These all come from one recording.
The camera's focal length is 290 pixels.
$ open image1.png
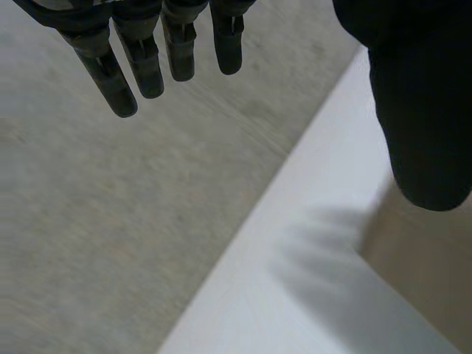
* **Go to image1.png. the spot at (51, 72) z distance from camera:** 47 cm
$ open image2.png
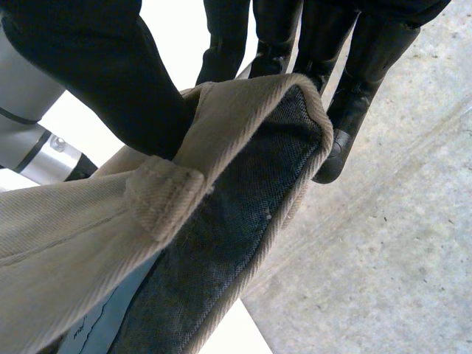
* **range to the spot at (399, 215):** 67 cm
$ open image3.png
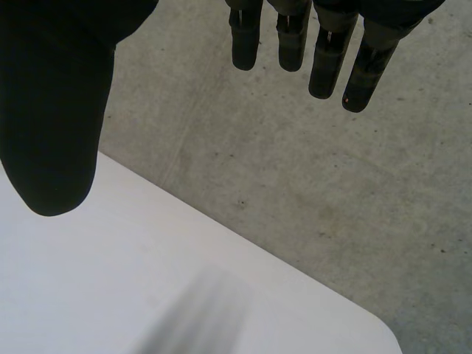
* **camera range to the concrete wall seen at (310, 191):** 68 cm
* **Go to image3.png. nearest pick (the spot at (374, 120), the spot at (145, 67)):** The spot at (374, 120)
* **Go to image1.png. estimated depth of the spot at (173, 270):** 50 cm
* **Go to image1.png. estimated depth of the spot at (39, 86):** 46 cm
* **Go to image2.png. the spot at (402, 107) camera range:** 72 cm
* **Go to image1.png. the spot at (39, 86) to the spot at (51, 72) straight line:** 3 cm
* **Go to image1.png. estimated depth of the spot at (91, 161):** 48 cm
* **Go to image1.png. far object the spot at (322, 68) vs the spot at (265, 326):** The spot at (322, 68)
